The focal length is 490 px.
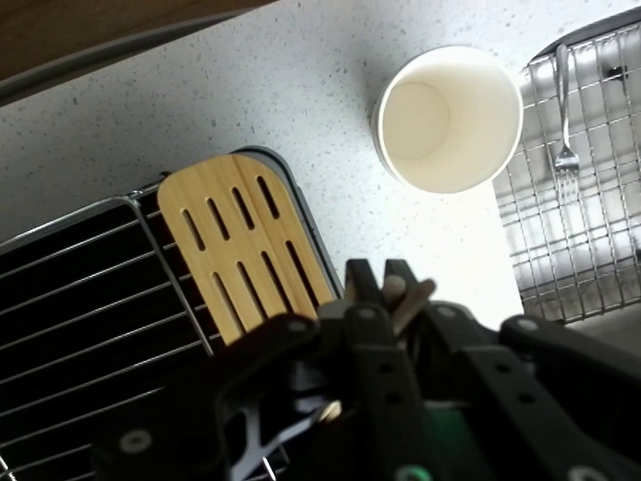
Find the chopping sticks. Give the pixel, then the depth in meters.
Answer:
[416,302], 0.138 meters

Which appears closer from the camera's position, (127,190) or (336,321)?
(336,321)

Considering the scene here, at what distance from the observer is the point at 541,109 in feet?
2.114

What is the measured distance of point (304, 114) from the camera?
1.359 feet

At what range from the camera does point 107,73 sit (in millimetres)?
398

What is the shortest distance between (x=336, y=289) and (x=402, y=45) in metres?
0.207

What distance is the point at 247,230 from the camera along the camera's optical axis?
0.791ft

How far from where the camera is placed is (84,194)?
0.420 metres

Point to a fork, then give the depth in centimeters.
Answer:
[565,127], 64.3 centimeters

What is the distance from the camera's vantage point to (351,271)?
0.157m

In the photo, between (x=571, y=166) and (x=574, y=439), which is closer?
(x=574, y=439)

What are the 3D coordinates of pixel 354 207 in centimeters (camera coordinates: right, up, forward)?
(2.9, 2.9, 43.6)

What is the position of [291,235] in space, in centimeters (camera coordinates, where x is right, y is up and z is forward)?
(-1.5, 0.3, 24.3)

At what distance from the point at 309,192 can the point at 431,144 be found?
10.9 centimetres

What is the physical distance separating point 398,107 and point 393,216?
9.4cm

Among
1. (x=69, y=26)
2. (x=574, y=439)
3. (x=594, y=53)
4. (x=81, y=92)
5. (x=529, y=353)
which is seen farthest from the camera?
(x=69, y=26)

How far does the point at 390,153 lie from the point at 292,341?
1.046ft

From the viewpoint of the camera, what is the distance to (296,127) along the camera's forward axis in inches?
16.40

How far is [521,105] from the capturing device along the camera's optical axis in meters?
0.301
